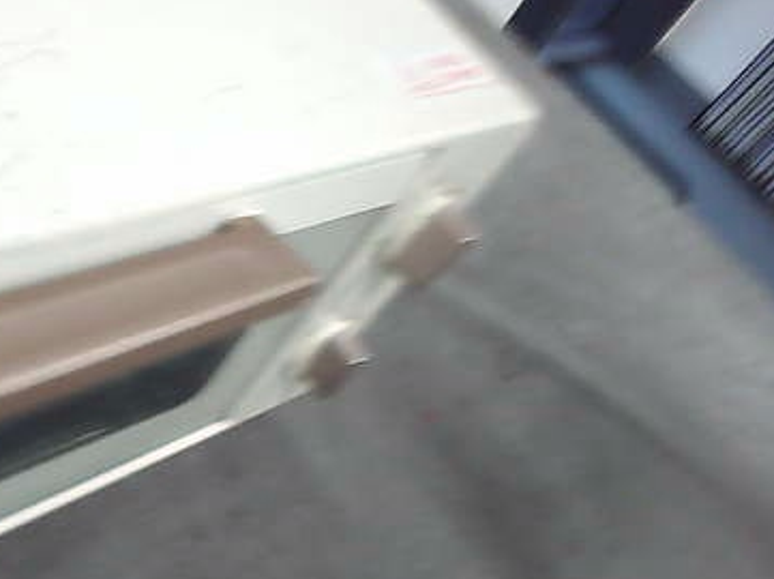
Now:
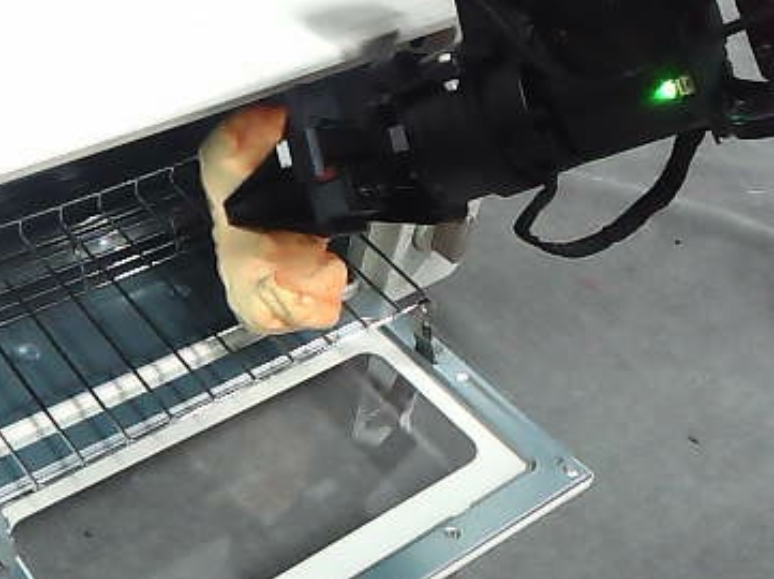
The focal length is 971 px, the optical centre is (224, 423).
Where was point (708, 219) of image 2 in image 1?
[537, 356]
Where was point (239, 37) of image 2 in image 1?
[163, 110]
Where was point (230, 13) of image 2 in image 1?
[148, 61]
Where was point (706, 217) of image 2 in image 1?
[536, 350]
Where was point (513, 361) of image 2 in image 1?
[349, 513]
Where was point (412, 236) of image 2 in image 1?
[279, 364]
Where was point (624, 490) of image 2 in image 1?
out of view
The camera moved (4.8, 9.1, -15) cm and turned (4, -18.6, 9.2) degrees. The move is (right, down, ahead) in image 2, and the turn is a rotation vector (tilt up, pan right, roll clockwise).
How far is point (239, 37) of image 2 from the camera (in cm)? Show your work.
Same point in image 1: (163, 110)
Lens distortion: small
Without the rotation = (163, 110) rotated by (-4, 18.6, -9.2) degrees = (436, 165)
Parallax in x = 436 - 239 = 197 px
Pixels from centre = 436 - 224 = 212 px
Depth = (focal length · move right - pixels from centre · move ahead) / parallax = (971 · 4.8 - 212 · (-15)) / 197 = (4660.8 - (-3180)) / 197 = 7840.8 / 197 = 39.8 cm
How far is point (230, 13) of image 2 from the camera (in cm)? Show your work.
Same point in image 1: (148, 61)
Lens distortion: small
Without the rotation = (148, 61) rotated by (-4, 18.6, -9.2) degrees = (413, 122)
Parallax in x = 413 - 230 = 183 px
Pixels from centre = 413 - 224 = 189 px
Depth = (focal length · move right - pixels from centre · move ahead) / parallax = (971 · 4.8 - 189 · (-15)) / 183 = (4660.8 - (-2835)) / 183 = 7495.8 / 183 = 41.0 cm
